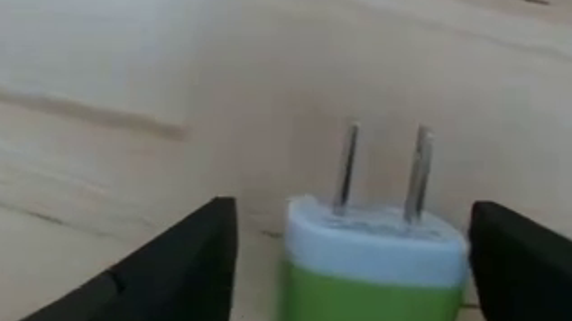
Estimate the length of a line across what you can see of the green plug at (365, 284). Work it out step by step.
Real span ~ 2.9 cm
Edge pixels: (279, 275), (462, 296)
Span in pixels = sqrt((462 - 279)**2 + (296 - 275)**2) = 184 px
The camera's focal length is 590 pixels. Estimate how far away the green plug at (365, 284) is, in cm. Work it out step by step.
Depth = focal length * real span / span in pixels = 590 * 2.9 / 184 = 9.3 cm
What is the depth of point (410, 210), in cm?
11.1
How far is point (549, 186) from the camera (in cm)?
11.9
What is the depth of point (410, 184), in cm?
11.6
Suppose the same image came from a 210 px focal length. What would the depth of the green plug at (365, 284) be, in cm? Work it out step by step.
Depth = focal length * real span / span in pixels = 210 * 2.9 / 184 = 3.3 cm
